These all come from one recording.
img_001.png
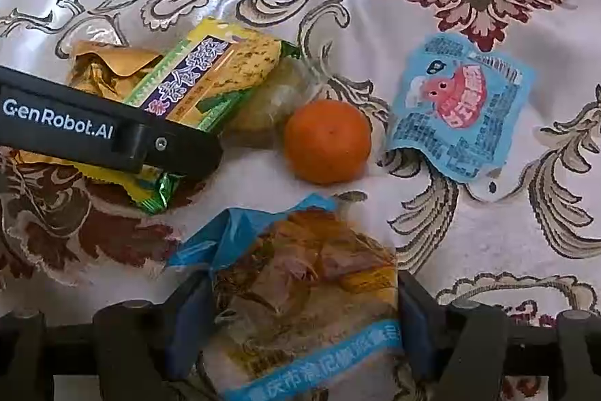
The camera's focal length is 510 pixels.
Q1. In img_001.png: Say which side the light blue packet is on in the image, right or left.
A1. right

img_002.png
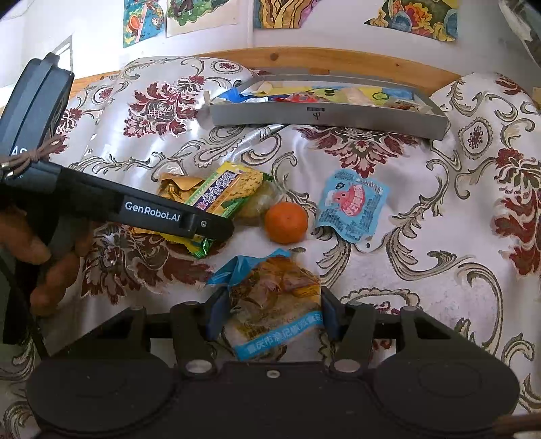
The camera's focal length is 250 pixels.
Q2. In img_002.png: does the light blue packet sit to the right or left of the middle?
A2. right

